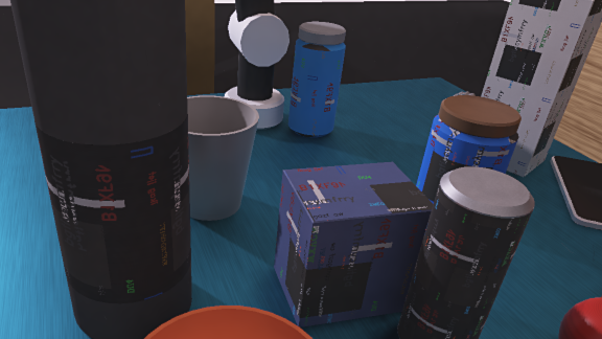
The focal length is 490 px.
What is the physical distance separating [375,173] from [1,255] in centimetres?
31.4

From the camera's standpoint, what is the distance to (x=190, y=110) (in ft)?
1.57

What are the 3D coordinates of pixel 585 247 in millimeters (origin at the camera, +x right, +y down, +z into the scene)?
(271, 75, 493)

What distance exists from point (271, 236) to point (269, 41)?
26.4 cm

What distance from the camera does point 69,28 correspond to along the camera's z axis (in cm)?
22.4

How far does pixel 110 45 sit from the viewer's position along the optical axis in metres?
0.23

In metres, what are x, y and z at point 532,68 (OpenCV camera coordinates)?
(0.250, -0.109, 0.565)

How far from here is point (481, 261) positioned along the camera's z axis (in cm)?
29.5

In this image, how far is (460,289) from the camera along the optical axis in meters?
0.31

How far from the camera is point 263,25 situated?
0.59 m

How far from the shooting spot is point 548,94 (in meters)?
0.56

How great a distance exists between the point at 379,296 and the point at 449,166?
175 millimetres

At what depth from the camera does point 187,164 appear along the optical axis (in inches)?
12.17

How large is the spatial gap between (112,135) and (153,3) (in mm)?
69

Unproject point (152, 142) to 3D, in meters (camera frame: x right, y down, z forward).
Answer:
(-0.082, -0.015, 0.267)

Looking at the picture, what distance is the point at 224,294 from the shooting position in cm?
38.3
